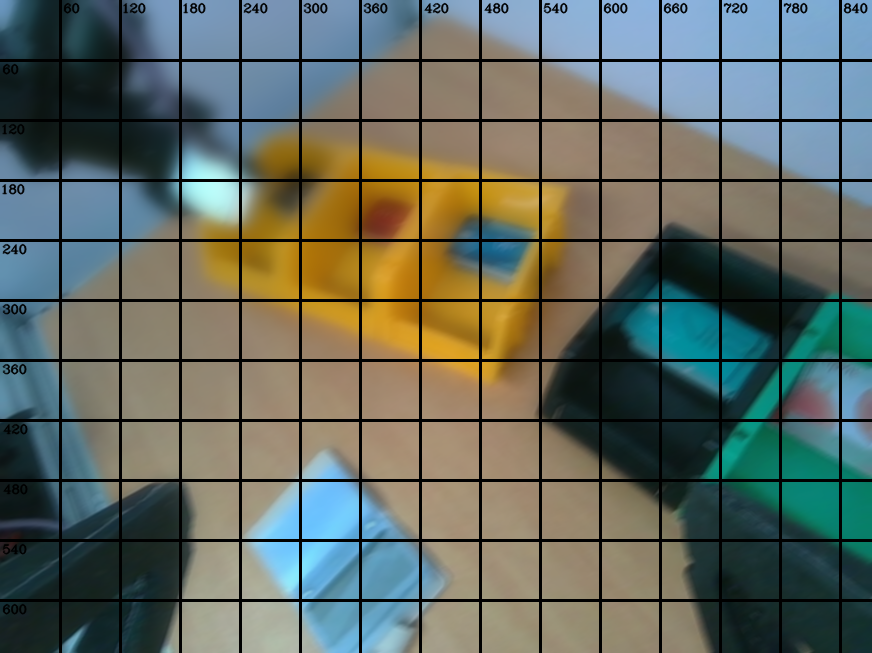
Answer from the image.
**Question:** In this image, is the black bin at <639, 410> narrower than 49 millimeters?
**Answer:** nope

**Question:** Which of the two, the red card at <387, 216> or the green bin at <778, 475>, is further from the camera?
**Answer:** red card

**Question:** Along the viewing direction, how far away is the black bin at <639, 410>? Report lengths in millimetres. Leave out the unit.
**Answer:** 439

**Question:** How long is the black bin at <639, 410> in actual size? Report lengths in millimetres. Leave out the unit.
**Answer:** 181

